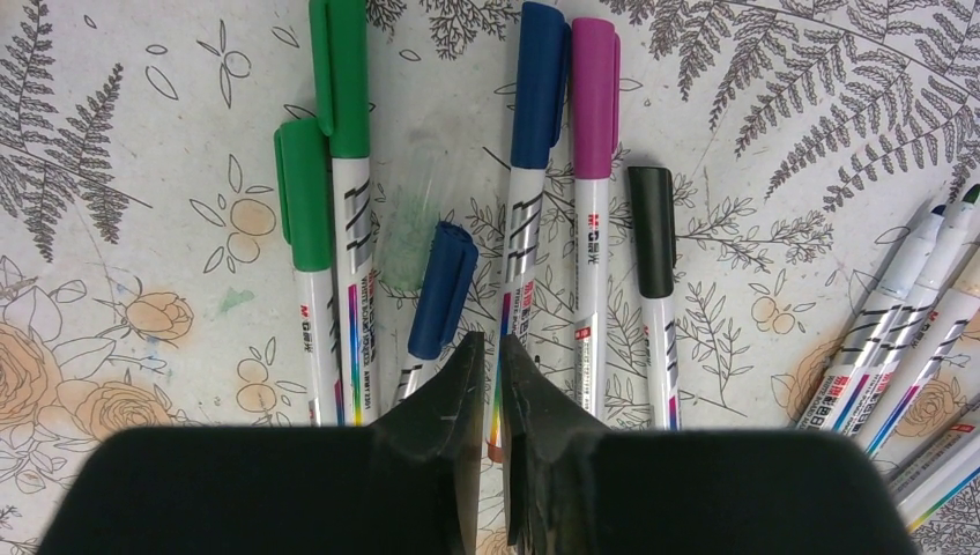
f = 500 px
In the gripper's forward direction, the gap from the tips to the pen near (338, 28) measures 0.046 m.
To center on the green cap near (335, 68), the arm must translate left.
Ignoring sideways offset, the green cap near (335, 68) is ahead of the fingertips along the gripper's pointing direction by 0.041 m.
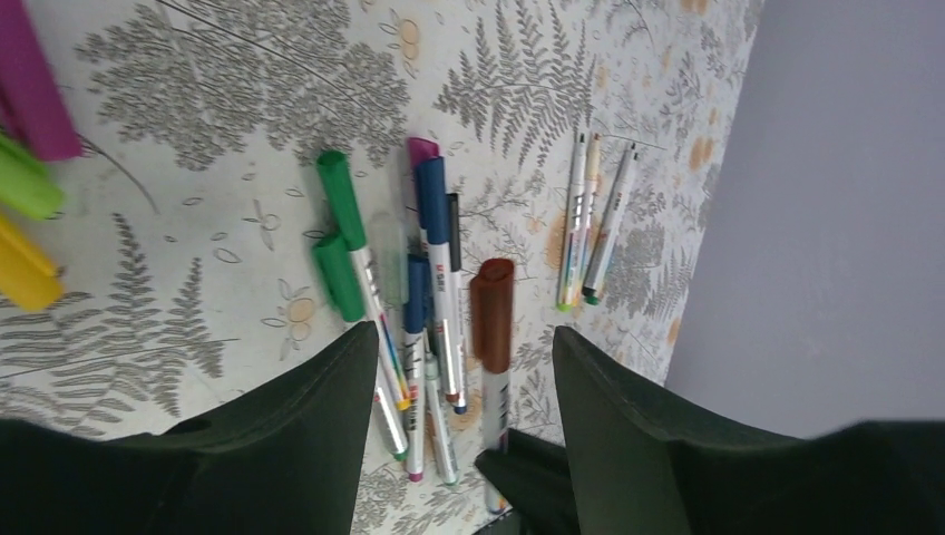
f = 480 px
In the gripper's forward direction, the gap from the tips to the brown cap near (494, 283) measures 0.008 m.
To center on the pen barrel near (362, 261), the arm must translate left.
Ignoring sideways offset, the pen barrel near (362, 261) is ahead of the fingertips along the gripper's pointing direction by 0.060 m.
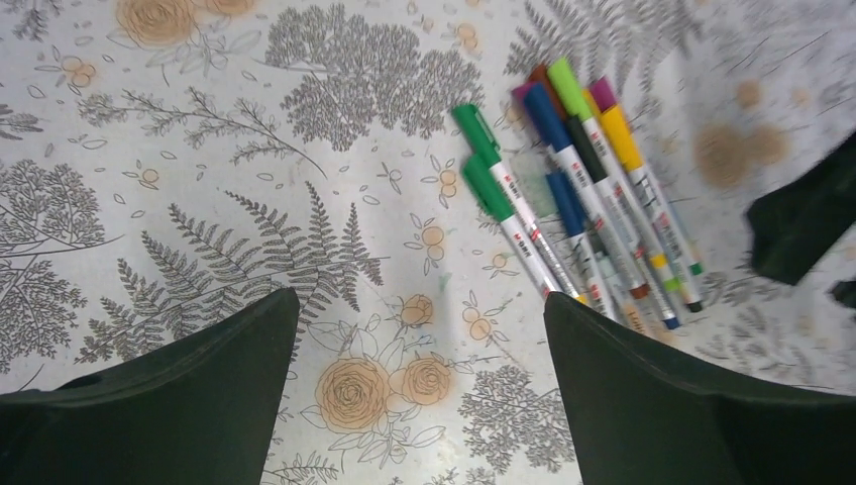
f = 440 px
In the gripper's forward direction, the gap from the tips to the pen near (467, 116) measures 0.142 m.
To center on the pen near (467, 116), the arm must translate right.
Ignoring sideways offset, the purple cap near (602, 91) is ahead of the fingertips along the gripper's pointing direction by 0.170 m.
